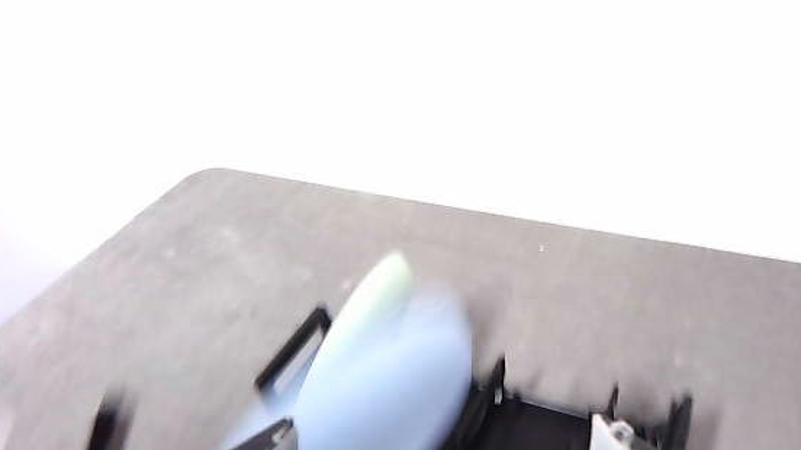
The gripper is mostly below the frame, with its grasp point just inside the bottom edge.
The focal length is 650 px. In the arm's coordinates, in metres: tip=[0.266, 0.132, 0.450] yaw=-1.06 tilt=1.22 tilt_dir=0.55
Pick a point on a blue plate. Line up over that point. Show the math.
Blue plate: at (375, 414)
Spot straight below the gripper: below the image
Gap right in the image ≈ -0.081 m
Gap up in the image ≈ 0.205 m
Image right, in the arm's axes = (cos(yaw), sin(yaw)) = (cos(-1.06), sin(-1.06)) = (0.489, -0.872)
Image up, in the arm's axes = (-sin(yaw), cos(yaw)) = (0.872, 0.489)
Move = gap right · image right + gap up · image up = -0.081 · (0.489, -0.872) + 0.205 · (0.872, 0.489) = (0.139, 0.171) m
New position = tip + move = (0.266, 0.132) + (0.139, 0.171) = (0.405, 0.303) m
Distance to move = √(0.139² + 0.171²) = 0.220 m
Lined up before moving (within 0.02 m)? 0.220 ≥ 0.02, so no
